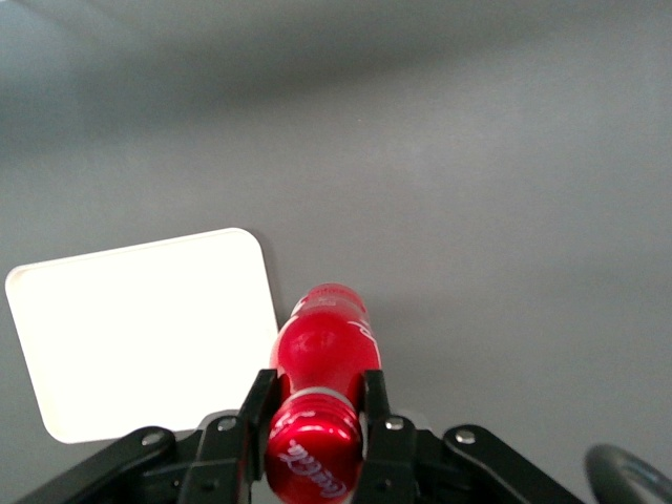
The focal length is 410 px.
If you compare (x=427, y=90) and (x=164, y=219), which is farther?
(x=164, y=219)

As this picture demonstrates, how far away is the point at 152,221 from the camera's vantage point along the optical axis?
0.540 meters

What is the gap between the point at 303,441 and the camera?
114 mm

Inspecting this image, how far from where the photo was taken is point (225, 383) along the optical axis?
556 mm

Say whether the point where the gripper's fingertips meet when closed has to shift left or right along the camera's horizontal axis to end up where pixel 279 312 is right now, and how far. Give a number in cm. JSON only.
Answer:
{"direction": "left", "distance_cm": 7.1}

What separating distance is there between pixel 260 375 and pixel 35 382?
627mm

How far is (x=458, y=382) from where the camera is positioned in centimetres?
52.6

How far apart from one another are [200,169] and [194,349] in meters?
0.243

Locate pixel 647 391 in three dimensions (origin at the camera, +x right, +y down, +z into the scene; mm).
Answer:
(385, 175, 504)

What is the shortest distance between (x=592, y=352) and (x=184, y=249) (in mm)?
542

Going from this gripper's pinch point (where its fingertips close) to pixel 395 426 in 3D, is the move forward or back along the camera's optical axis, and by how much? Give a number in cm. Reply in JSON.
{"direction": "back", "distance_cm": 4.8}

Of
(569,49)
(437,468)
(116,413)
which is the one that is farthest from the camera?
(116,413)

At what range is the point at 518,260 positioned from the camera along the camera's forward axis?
0.500m

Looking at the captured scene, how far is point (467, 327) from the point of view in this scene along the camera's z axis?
1.694 ft

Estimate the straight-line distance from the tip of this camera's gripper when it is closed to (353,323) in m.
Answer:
0.039

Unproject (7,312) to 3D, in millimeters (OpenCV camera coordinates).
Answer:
(-481, 87, 578)

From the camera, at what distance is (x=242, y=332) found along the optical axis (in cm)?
54.4

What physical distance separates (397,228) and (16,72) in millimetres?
542

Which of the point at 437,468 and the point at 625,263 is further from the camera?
the point at 625,263

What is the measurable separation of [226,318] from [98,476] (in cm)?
46.6

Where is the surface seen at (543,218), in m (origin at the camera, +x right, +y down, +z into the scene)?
(0.246, -0.041, 0.490)

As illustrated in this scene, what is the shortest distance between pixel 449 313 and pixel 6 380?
64.7 centimetres

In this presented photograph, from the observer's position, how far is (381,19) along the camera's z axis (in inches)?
18.87

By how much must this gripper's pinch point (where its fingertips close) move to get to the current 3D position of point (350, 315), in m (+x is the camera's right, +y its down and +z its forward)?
(0.014, -0.023, 0.039)

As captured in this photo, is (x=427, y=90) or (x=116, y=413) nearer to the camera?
(x=427, y=90)

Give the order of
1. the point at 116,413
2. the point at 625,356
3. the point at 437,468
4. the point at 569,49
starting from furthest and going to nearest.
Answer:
the point at 116,413, the point at 625,356, the point at 569,49, the point at 437,468

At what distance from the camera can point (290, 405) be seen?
0.123 m
